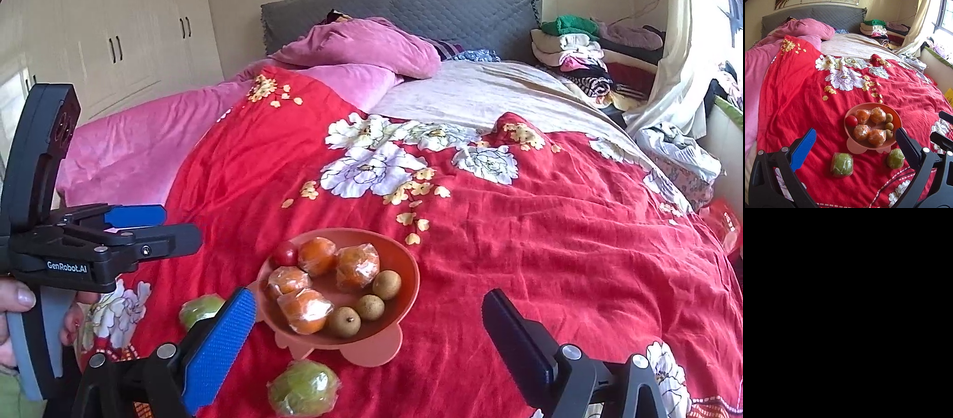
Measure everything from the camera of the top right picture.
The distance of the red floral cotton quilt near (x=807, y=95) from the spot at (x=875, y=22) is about 71.3 inches.
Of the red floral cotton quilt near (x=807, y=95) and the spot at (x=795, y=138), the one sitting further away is the red floral cotton quilt near (x=807, y=95).
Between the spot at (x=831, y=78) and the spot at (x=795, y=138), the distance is 9.3 inches.
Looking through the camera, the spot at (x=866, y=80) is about 14.4 inches away.
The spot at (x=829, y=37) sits 32.6 inches from the camera.
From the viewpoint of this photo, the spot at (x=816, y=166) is 6.3 inches away.
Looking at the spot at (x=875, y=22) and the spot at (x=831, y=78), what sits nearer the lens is the spot at (x=831, y=78).
